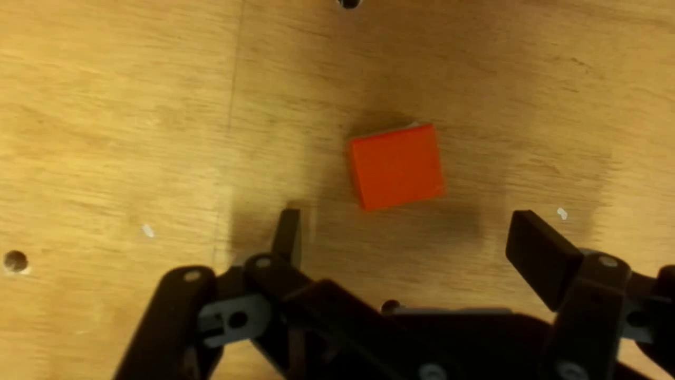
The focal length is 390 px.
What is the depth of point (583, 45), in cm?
16.0
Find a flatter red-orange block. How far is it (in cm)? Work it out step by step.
Pixel: (397, 173)
Endpoints: (353, 176), (439, 159)
Apparent size = √((439 − 353)² + (176 − 159)²) = 88 px
Actual size ≈ 3.3 cm
Depth = focal length × actual size / apparent size = 390 × 3.3 / 88 = 14.6 cm
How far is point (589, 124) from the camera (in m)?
0.165
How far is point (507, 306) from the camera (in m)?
0.176
